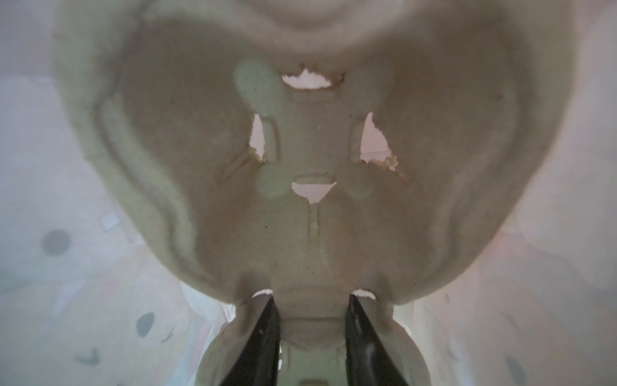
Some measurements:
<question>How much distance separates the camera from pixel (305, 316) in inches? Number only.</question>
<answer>3.5</answer>
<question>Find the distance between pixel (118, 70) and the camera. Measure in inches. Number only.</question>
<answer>1.9</answer>
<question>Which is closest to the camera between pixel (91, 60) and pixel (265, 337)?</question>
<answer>pixel (91, 60)</answer>
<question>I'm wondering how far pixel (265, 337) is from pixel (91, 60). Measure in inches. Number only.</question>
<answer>3.2</answer>
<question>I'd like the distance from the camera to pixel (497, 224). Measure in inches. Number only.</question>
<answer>2.8</answer>
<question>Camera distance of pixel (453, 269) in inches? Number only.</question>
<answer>3.2</answer>
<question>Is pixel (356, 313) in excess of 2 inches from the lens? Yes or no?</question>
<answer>yes</answer>
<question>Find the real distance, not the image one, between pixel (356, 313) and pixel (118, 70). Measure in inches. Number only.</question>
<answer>3.8</answer>
